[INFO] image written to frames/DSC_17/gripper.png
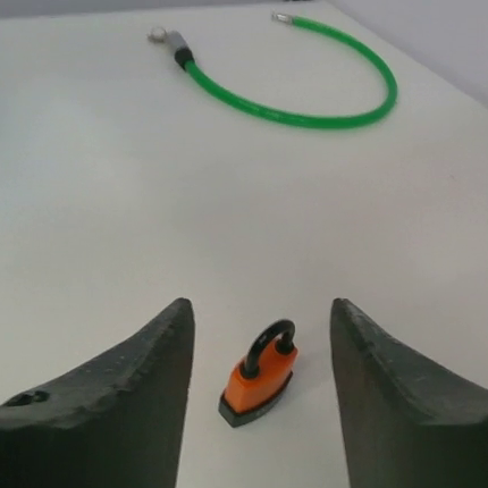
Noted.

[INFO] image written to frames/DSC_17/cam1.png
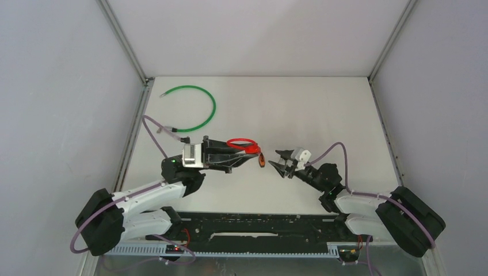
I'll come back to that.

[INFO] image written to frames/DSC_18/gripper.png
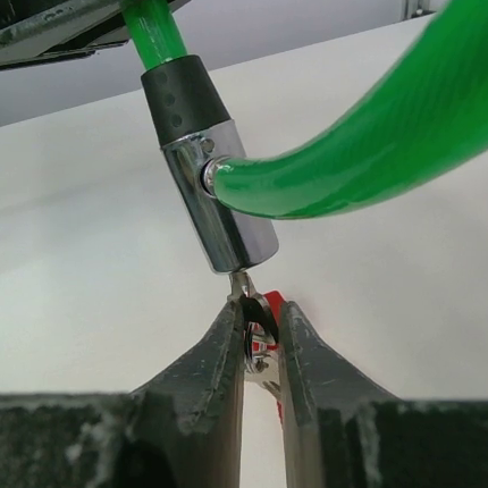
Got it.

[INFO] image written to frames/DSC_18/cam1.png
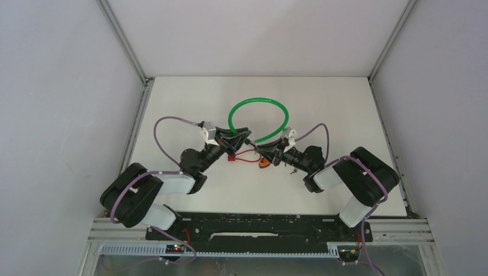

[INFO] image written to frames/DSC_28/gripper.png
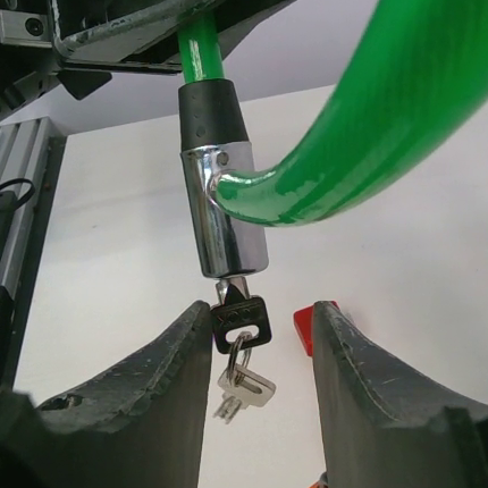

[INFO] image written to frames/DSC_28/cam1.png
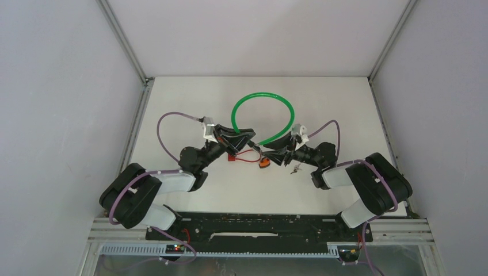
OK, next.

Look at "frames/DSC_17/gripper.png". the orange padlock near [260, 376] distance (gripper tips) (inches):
5
